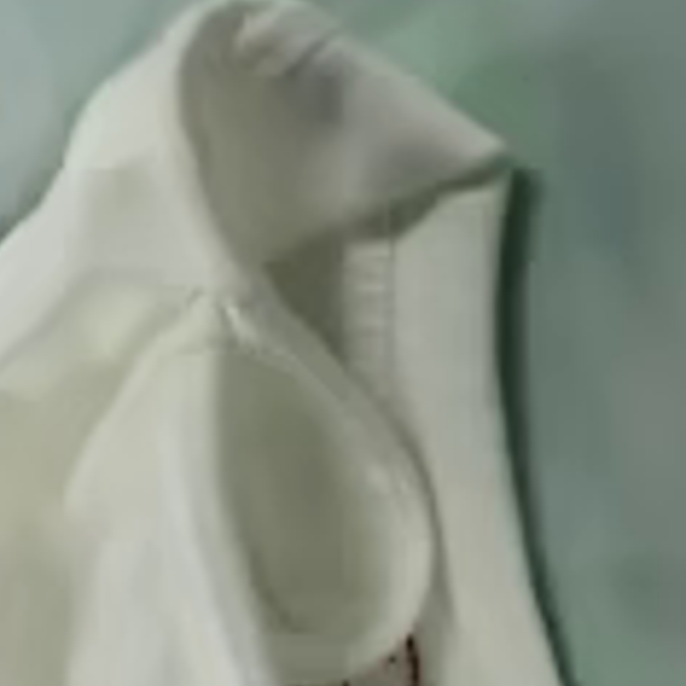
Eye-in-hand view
the point at x=613, y=31 vs the point at x=322, y=136 nearer ... The point at x=613, y=31
the point at x=601, y=43 vs the point at x=334, y=665 nearer ... The point at x=601, y=43
the point at x=642, y=206 vs the point at x=386, y=601 nearer ... The point at x=642, y=206
the point at x=566, y=351 depth estimate ... 16.8 centimetres
the point at x=613, y=31 to the point at x=642, y=206 straight line ... 1.9 centimetres
